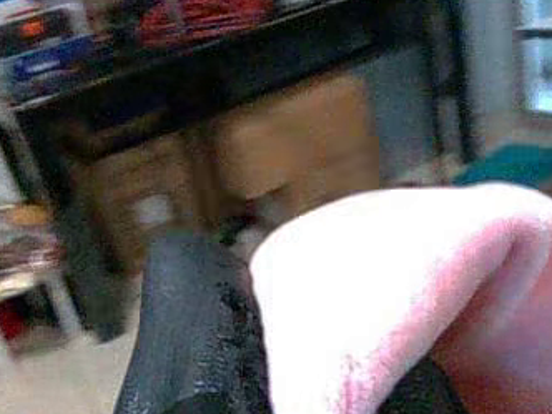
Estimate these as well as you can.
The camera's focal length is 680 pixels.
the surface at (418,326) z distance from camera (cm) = 6.6
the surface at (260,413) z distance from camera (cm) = 5.9
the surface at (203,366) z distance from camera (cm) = 6.1
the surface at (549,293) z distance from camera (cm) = 8.1
